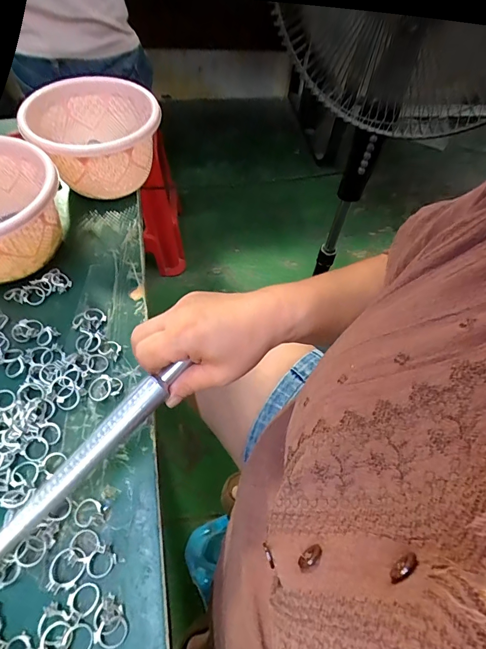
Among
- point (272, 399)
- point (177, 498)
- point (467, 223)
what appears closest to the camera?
point (467, 223)

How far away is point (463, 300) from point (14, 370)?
0.35 metres

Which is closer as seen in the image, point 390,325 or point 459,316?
point 459,316

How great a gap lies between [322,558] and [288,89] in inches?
67.99

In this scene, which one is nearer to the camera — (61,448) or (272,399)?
(61,448)

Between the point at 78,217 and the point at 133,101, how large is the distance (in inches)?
6.20

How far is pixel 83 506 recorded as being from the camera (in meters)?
0.28

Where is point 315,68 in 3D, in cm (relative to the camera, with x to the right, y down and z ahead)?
(10.6, -37.1, 53.2)

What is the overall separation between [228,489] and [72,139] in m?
0.69

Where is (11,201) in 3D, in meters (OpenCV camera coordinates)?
(-0.262, -0.139, 0.415)

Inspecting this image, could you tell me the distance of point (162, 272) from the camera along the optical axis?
1306 millimetres

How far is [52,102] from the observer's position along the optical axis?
426 millimetres

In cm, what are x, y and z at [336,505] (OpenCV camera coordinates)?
(4.6, 8.9, 18.1)

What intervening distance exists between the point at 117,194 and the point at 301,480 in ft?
1.27

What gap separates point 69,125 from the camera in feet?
1.50

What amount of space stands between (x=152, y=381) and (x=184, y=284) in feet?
3.46

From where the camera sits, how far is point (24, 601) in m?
0.24

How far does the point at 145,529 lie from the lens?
27.2 cm

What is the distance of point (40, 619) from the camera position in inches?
9.29

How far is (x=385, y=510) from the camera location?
0.535ft

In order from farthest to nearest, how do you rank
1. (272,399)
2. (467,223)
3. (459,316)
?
1. (272,399)
2. (467,223)
3. (459,316)

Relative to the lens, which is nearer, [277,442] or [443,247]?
[443,247]

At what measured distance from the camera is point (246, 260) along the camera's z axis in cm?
141.1
